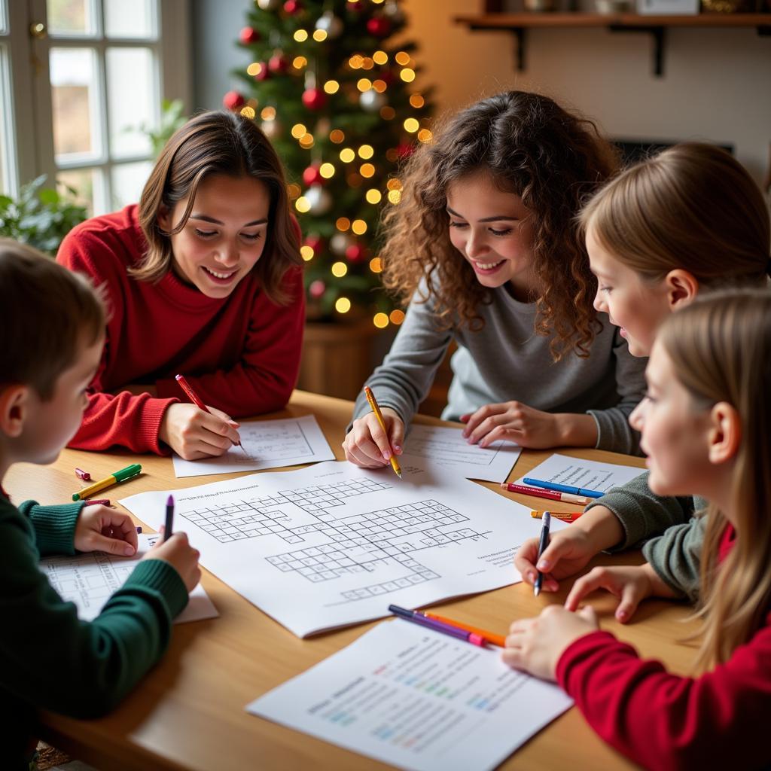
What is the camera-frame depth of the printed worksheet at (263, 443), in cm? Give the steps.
Edges: (172, 457), (326, 439)
True span across the line of sight ≈ 26.2 cm
Span in pixels = √((326 − 172)² + (457 − 439)²) = 155 px
Focal length ≈ 900 px
Depth = focal length × true span ÷ span in pixels = 900 × 26.2 ÷ 155 = 152.1 cm
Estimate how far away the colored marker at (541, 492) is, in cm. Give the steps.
Edges: (502, 484), (588, 503)
True span across the line of sight ≈ 13.4 cm
Span in pixels = √((588 − 502)² + (503 − 484)²) = 88 px
Depth = focal length × true span ÷ span in pixels = 900 × 13.4 ÷ 88 = 137.0 cm
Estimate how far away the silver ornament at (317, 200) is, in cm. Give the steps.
Edges: (317, 184), (317, 215)
True span across the line of sight ≈ 10.5 cm
Span in pixels = 215 − 184 = 31 px
Depth = focal length × true span ÷ span in pixels = 900 × 10.5 ÷ 31 = 304.8 cm
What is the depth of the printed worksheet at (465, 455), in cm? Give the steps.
Edges: (405, 439), (514, 466)
True span across the line of sight ≈ 19.1 cm
Span in pixels = √((514 − 405)² + (466 − 439)²) = 112 px
Depth = focal length × true span ÷ span in pixels = 900 × 19.1 ÷ 112 = 153.5 cm
